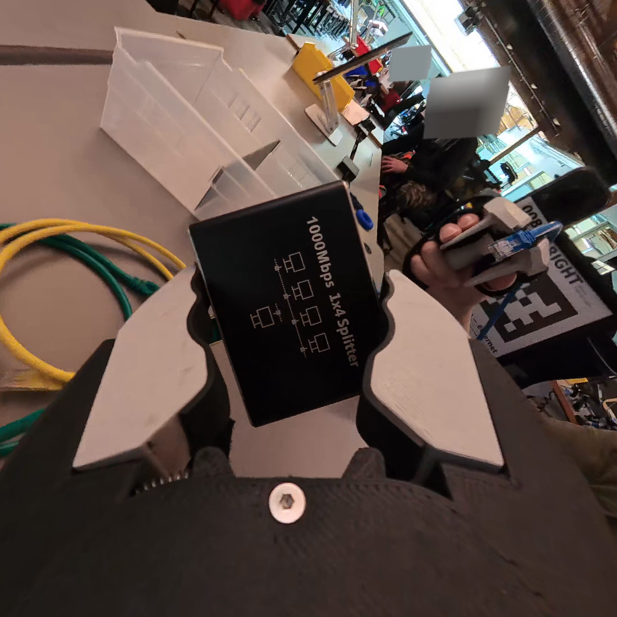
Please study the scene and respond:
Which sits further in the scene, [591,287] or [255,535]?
[591,287]

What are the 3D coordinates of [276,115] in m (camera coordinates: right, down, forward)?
(-0.049, -0.294, 0.445)

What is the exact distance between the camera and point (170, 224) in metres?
0.329

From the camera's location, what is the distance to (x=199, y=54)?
377 mm

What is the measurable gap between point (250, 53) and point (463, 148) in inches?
56.04

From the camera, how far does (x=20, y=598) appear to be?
0.045 metres

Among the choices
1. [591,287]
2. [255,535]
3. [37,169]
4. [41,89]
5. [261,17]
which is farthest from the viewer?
[261,17]

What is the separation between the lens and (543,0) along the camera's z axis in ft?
13.097

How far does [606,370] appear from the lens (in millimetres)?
1368

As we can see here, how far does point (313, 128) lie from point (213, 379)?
114.5 cm

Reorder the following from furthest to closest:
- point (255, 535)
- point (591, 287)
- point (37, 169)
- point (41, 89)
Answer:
point (591, 287) > point (41, 89) > point (37, 169) > point (255, 535)

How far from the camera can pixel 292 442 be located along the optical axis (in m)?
0.310

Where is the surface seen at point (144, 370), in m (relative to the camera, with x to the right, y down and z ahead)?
(-0.042, 0.015, 0.078)

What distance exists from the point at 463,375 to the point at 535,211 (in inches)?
12.81

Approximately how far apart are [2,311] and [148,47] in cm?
29.2

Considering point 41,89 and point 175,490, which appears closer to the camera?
point 175,490

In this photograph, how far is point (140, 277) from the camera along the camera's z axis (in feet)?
0.896

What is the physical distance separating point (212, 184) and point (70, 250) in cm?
15.3

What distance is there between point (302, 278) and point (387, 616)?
0.091 m

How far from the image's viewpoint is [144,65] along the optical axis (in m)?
0.261

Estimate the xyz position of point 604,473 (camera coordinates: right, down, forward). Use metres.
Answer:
(0.377, 0.208, 0.425)

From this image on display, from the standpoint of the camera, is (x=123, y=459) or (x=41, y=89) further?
(x=41, y=89)

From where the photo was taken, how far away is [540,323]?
0.711 metres
